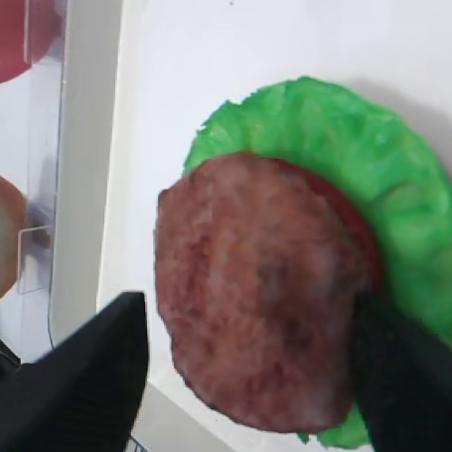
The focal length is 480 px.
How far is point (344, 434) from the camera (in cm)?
15.6
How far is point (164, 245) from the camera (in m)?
0.153
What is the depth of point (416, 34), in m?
0.149
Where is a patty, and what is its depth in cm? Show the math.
Pixel: (261, 272)
Edges: (263, 158), (263, 429)
Apparent span = 429 − 158 = 271 px
Actual span ≈ 7.8 cm
Distance from the camera = focal length × actual span ÷ apparent span = 480 × 7.8 ÷ 271 = 13.8 cm
